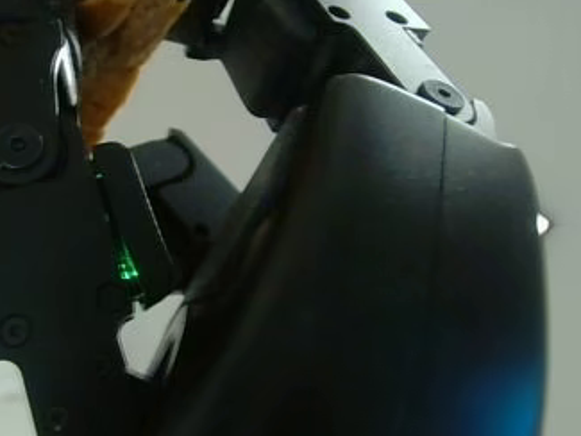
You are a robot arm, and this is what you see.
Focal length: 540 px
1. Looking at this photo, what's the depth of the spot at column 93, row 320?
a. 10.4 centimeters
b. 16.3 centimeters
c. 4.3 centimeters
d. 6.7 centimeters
d
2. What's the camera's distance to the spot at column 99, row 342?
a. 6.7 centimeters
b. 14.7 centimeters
a
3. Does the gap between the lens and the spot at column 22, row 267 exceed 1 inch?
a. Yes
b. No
a
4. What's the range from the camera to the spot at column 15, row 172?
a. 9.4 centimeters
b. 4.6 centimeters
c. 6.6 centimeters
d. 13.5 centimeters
c
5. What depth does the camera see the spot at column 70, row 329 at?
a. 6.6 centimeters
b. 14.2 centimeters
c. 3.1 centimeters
a
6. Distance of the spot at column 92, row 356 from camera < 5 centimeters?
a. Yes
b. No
b
